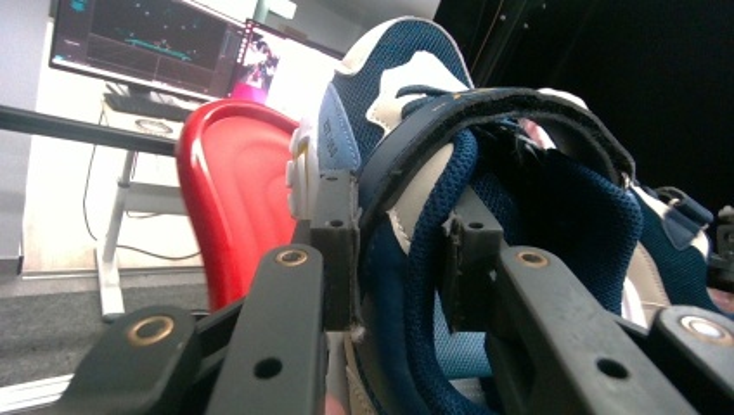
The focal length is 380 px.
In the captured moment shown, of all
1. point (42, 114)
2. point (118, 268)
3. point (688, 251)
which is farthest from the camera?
point (118, 268)

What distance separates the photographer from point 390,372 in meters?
0.090

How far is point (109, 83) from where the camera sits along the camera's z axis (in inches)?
51.45

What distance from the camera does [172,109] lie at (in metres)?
1.410

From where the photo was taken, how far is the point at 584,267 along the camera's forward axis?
0.106m

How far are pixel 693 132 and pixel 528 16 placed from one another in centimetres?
66.2

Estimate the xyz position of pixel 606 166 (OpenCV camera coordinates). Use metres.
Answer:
(0.064, -0.011, 0.099)

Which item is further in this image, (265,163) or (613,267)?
(265,163)

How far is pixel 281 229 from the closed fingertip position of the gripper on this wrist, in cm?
17.3

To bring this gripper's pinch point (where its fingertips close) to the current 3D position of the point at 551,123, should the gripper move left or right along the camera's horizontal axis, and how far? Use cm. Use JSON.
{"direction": "right", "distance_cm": 4.0}

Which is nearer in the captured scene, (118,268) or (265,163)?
(265,163)

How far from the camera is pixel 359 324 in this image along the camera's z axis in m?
0.091

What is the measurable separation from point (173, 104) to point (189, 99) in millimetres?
71

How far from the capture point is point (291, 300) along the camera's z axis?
2.54 inches

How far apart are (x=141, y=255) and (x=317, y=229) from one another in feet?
6.569

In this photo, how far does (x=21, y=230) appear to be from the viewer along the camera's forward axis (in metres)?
1.337

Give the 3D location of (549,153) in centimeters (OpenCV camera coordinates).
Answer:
(5.5, -1.7, 11.3)

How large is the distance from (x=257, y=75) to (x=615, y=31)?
1.396 m

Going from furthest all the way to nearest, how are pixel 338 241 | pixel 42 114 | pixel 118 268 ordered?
pixel 118 268
pixel 42 114
pixel 338 241

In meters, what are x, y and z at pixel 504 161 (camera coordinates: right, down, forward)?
(0.048, -0.016, 0.132)

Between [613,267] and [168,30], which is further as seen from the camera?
[168,30]

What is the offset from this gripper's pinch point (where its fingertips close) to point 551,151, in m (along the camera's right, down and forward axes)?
(0.046, -0.019, 0.001)

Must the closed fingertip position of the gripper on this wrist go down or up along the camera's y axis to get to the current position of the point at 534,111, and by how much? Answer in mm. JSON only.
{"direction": "up", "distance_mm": 27}

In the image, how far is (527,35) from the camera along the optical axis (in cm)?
140.0

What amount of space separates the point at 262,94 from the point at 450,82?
1.724 m

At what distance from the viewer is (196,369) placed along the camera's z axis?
6.1 centimetres

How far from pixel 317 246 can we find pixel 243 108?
0.763ft
